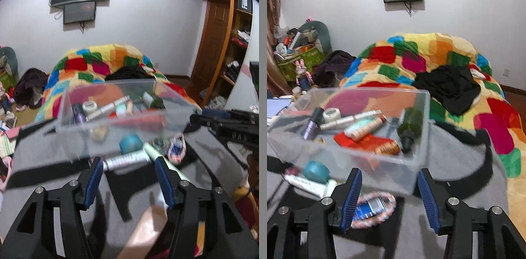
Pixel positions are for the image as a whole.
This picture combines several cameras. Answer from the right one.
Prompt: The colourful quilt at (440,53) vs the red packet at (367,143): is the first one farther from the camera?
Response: yes

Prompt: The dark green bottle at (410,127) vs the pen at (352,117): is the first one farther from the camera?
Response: no

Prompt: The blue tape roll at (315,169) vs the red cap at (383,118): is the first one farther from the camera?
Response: no

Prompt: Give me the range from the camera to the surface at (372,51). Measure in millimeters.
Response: 763 mm

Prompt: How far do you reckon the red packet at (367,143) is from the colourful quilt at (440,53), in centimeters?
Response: 72.5 cm

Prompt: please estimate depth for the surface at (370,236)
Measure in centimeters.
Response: 14.0 cm

